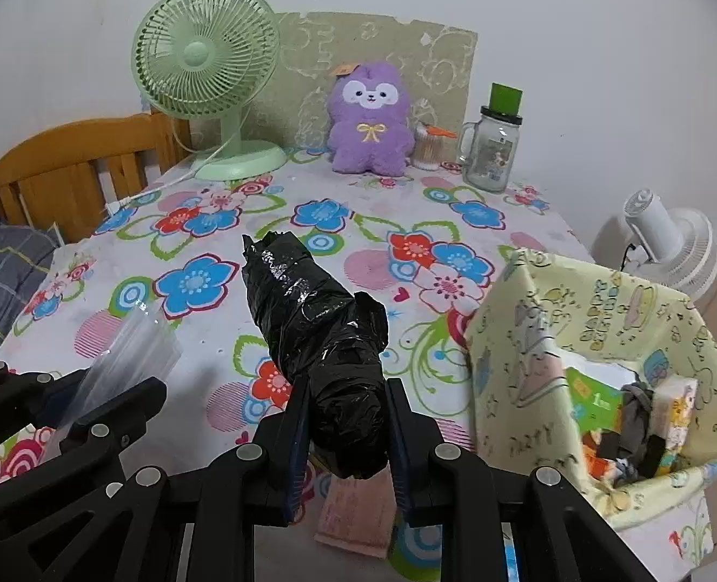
Operator: Find the distance between the spot at 558,138 and the camera.
Robot: Around 22.5 inches.
Operator: So how far away from us is the spot at 345,85 in this picture?
Robot: Around 19.2 inches.
Operator: Tell me the distance from the viewpoint to the spot at 269,248.
Robot: Somewhere near 5.3 inches.
Operator: Which is the closer of the two, the spot at 300,456 or the spot at 516,398?
Robot: The spot at 300,456 is closer.
